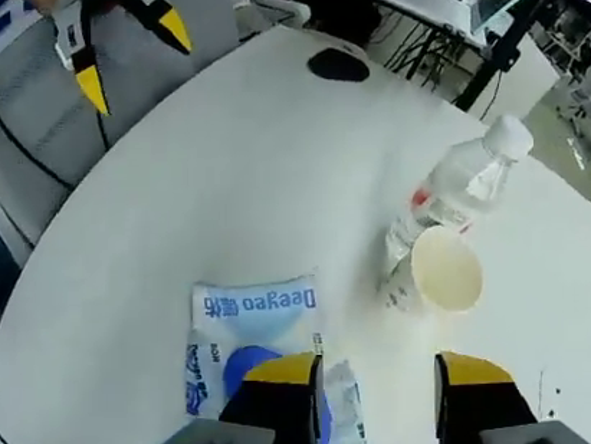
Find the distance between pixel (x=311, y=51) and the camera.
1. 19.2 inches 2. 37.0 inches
1

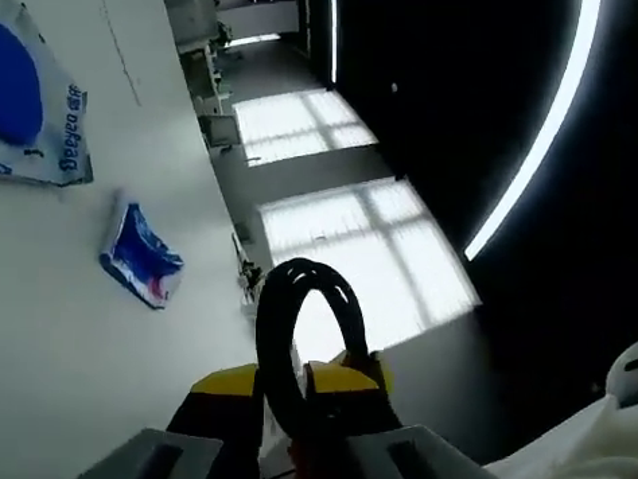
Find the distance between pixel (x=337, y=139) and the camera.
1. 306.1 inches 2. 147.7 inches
2

